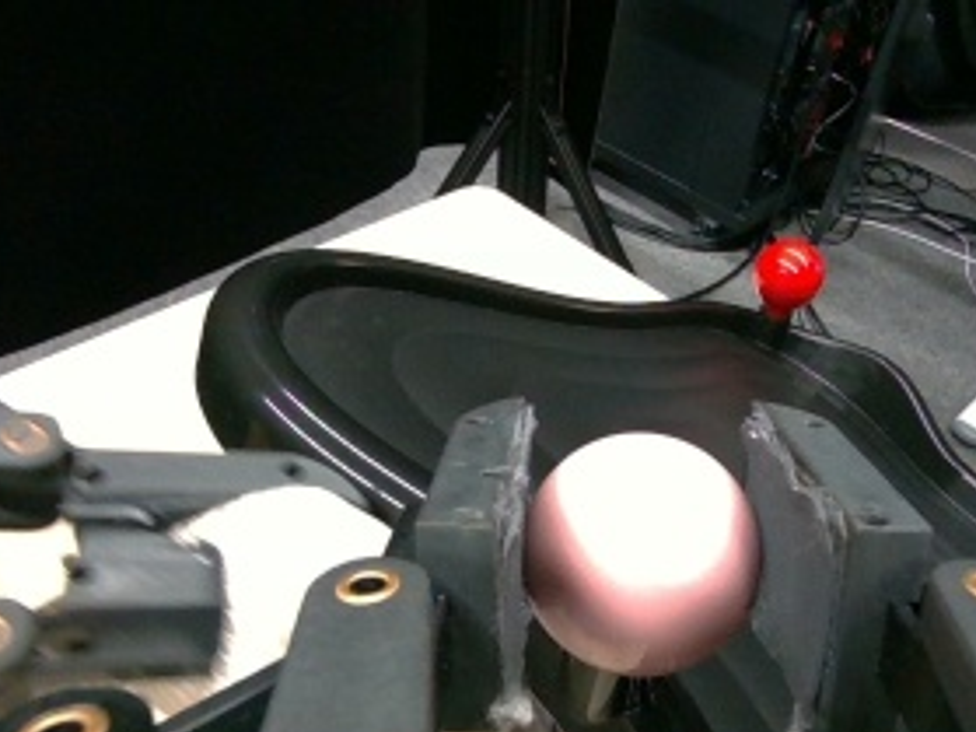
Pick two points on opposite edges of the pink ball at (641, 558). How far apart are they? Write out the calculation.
Actual size ≈ 2.9 cm
Opposite edges: (641, 432), (641, 674)
Size in pixels = 674 − 432 = 242 px
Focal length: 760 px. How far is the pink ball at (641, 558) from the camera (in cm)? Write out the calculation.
Distance from the camera = focal length × actual size / size in pixels = 760 × 2.9 / 242 = 9.1 cm
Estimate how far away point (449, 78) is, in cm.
152.8
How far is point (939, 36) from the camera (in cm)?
183.0
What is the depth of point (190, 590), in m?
0.102
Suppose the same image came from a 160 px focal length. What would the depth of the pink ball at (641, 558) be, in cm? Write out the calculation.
Distance from the camera = focal length × actual size / size in pixels = 160 × 2.9 / 242 = 1.9 cm
